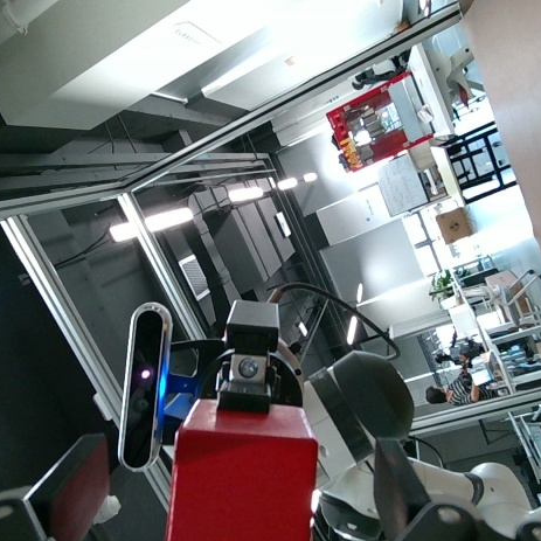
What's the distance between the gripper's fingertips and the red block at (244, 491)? Estimated at 15 mm.
